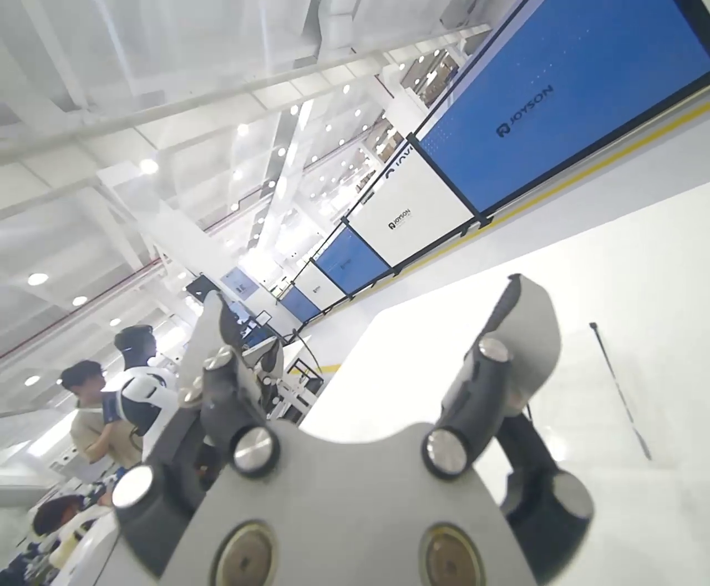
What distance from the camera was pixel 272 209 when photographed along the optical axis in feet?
19.53

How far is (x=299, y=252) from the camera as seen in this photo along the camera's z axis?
6.23 meters

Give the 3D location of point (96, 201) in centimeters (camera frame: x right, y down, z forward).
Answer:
(-372.2, -103.5, 337.1)

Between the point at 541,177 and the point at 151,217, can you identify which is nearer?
the point at 541,177

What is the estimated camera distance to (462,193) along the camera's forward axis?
2.25m

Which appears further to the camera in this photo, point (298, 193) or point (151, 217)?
point (298, 193)

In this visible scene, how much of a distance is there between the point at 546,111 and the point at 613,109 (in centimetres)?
36.8

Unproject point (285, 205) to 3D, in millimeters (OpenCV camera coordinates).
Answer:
(-2013, -1718, 5970)

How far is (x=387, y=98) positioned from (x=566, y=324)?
6.77 m

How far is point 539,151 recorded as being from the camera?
1.83m

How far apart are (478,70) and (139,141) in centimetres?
408.1

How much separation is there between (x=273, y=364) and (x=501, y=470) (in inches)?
10.26

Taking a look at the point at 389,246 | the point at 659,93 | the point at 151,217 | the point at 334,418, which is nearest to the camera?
the point at 334,418

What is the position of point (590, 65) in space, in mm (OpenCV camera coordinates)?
(1323, -1260, 1470)

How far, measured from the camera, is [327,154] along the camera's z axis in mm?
6216

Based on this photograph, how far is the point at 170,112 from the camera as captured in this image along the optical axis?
3.45m

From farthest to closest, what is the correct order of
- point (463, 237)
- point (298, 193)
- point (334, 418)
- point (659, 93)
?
1. point (298, 193)
2. point (463, 237)
3. point (659, 93)
4. point (334, 418)

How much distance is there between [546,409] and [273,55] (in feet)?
18.27

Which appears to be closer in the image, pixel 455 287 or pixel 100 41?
pixel 455 287

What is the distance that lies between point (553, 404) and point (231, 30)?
515.4 centimetres

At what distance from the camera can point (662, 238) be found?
0.935ft

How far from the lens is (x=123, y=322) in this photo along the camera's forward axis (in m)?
4.84

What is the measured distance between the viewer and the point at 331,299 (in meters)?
4.15
